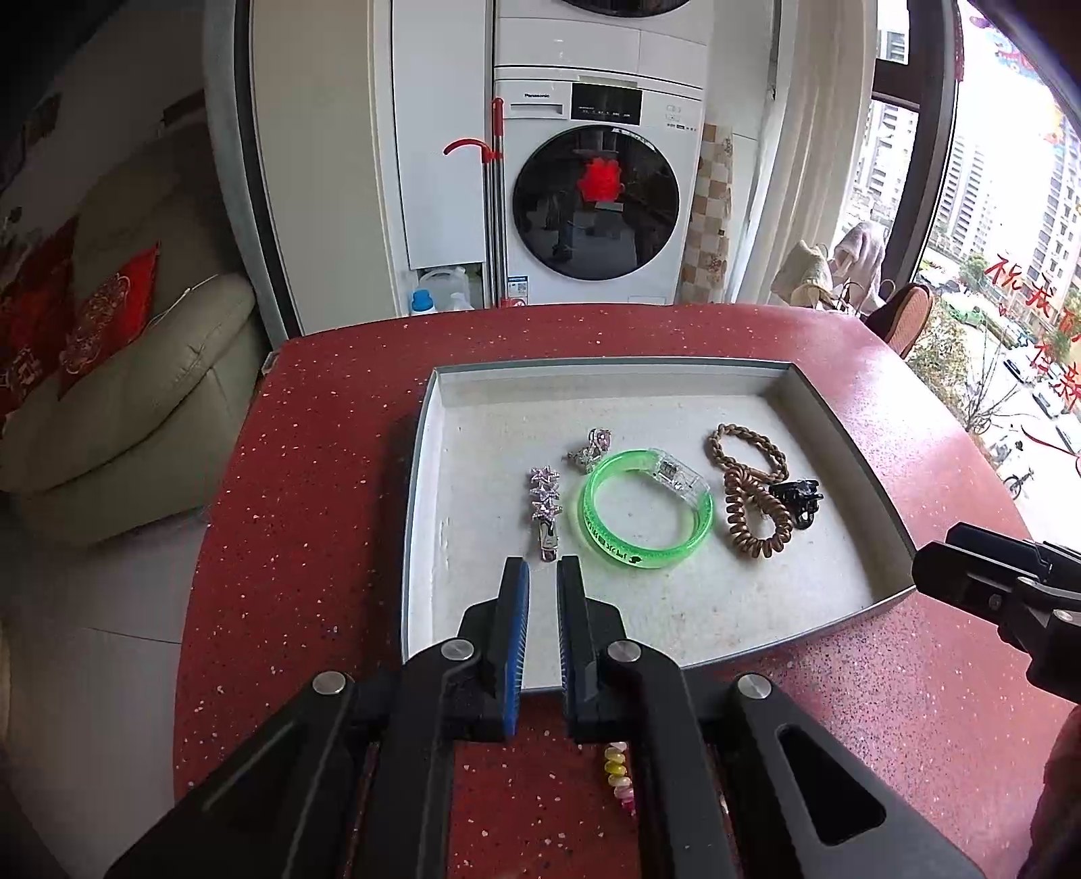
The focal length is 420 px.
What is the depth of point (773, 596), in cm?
20.0
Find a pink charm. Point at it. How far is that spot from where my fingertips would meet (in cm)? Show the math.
Where the fingertips would meet: at (544, 571), depth ≈ 13.1 cm
Pink charm: at (592, 449), depth ≈ 25.4 cm
Ahead = object depth − fingertip depth = 25.4 − 13.1 = 12.3 cm
Right of the fingertips ≈ 2.9 cm
Down from the fingertips ≈ -4.3 cm
Straight-line distance = √(ahead² + right² + down²) = √(12.3² + 2.9² + (-4.3)²) = 13.3 cm
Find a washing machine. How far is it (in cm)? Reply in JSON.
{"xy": [595, 190], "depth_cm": 98.6}
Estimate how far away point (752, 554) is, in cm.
21.1
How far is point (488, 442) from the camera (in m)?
0.275
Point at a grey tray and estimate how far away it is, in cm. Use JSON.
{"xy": [813, 434], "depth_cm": 27.9}
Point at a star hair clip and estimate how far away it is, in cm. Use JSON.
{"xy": [544, 502], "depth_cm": 23.3}
